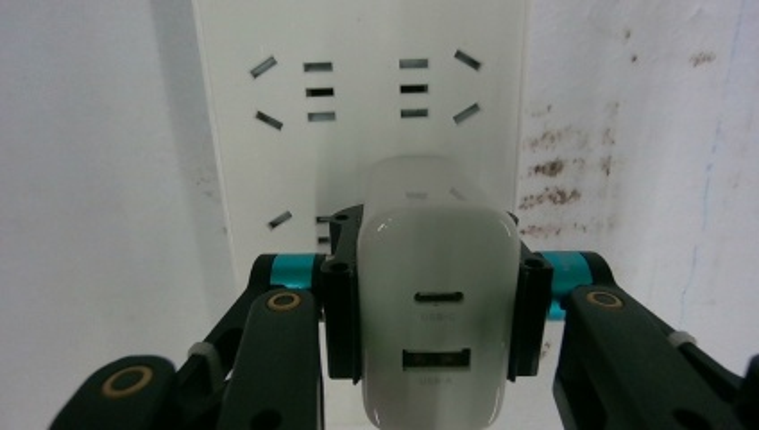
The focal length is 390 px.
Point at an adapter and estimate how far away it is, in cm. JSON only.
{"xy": [439, 239], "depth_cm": 7.1}
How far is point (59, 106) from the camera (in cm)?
13.1
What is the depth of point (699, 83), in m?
0.133
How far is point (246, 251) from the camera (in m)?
0.116
